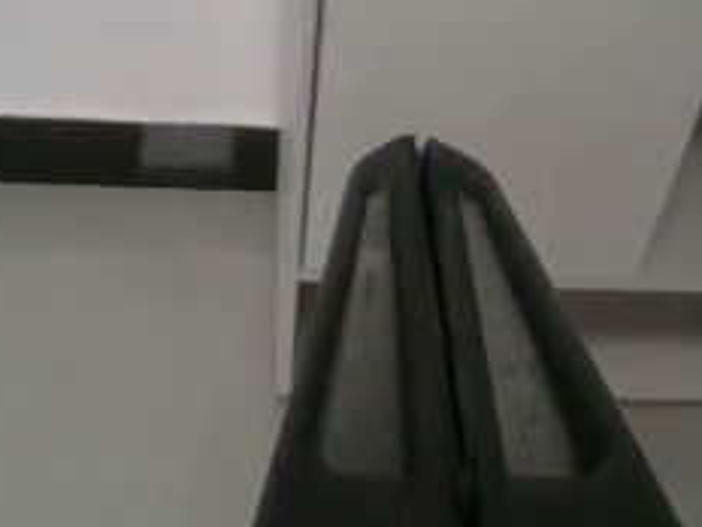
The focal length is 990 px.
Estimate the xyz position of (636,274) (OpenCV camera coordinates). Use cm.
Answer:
(19.2, 0.6, 66.8)

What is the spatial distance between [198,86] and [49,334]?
0.235 metres

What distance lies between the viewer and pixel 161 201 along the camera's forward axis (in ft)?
2.727

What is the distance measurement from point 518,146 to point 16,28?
424 millimetres

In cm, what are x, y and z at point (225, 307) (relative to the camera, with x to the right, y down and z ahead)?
(-9.8, 3.3, 76.9)

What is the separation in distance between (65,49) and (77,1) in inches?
1.75

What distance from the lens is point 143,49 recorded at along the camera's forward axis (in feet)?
2.575

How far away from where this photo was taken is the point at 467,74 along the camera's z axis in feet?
1.767

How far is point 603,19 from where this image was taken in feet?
1.719

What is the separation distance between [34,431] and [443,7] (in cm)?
40.3

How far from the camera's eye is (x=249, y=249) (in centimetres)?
80.7

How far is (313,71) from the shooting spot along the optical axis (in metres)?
0.529

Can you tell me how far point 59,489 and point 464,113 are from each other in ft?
1.179

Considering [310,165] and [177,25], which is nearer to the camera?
[310,165]

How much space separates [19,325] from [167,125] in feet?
0.675

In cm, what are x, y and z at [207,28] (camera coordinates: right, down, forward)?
(-11.6, -18.8, 77.8)

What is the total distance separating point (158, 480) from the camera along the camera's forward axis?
0.665m

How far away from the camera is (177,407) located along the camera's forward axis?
2.317 ft

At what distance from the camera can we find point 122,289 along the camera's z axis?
771 millimetres
